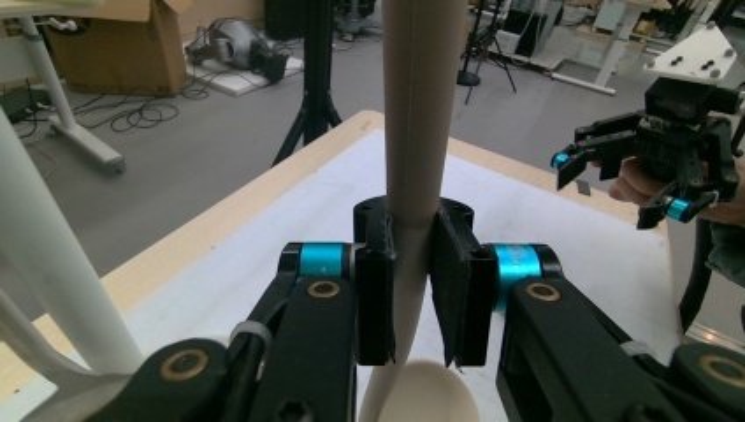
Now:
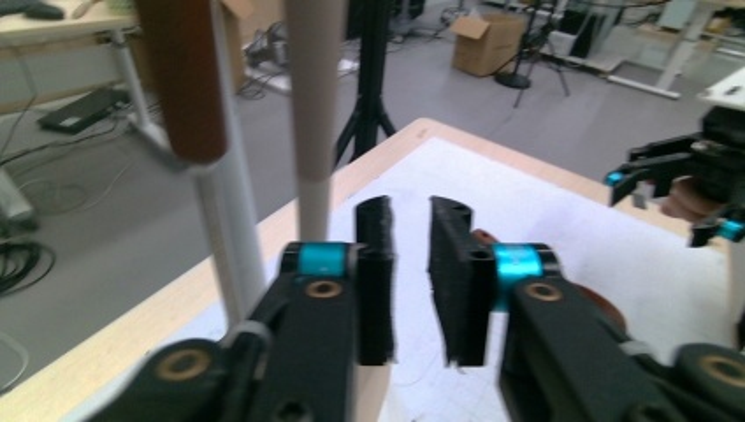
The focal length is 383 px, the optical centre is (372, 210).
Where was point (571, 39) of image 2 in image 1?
[516, 38]
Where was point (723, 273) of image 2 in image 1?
[664, 256]
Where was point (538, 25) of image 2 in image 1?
[484, 25]
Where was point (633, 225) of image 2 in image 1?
[579, 212]
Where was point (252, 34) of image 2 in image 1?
[193, 31]
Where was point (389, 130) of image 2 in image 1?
[335, 125]
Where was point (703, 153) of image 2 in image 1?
[649, 130]
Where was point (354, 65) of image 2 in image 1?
[303, 64]
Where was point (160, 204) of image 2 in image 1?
[89, 214]
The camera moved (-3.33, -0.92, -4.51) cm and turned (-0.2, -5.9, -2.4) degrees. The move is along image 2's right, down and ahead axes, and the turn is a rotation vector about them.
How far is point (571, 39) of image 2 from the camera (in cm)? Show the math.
Match in image 1: (516, 38)
Lens distortion: small
Corrected for the turn = (516, 38) rotated by (0.2, 5.9, 2.4) degrees = (571, 36)
Shift in y = 36 - 39 = -3 px, too small to triangulate
Depth ≈ 318.1 cm
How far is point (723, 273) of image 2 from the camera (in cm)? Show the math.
Match in image 1: (664, 256)
Lens distortion: small
Corrected for the turn = (664, 256) rotated by (0.2, 5.9, 2.4) degrees = (729, 273)
Shift in x = 729 - 723 = 6 px, too small to triangulate
Depth ≈ 53.8 cm
